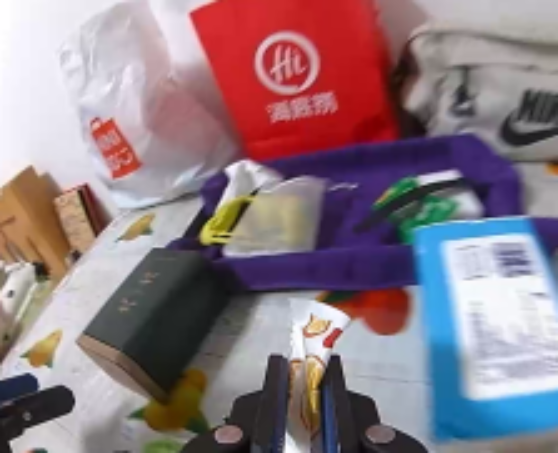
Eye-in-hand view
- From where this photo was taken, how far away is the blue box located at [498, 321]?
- 15.9 cm
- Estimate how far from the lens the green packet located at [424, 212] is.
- 29.2 cm
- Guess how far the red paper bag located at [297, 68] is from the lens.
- 43.1 cm
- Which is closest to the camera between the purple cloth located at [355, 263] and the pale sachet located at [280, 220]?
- the purple cloth
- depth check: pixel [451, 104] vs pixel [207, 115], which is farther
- pixel [207, 115]
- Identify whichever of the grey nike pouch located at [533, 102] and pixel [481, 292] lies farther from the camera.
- the grey nike pouch located at [533, 102]
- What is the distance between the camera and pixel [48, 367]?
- 33.7 cm
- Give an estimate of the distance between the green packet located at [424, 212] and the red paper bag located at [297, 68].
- 26.0 cm
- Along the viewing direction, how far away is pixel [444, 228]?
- 22.9 cm
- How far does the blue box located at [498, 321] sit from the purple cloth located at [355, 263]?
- 13.3 cm
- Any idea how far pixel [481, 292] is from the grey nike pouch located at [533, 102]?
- 30.1 cm
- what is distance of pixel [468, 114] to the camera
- 37.5 cm
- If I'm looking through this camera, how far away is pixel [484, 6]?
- 39.0 cm
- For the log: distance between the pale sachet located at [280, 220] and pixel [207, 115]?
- 27.5 cm
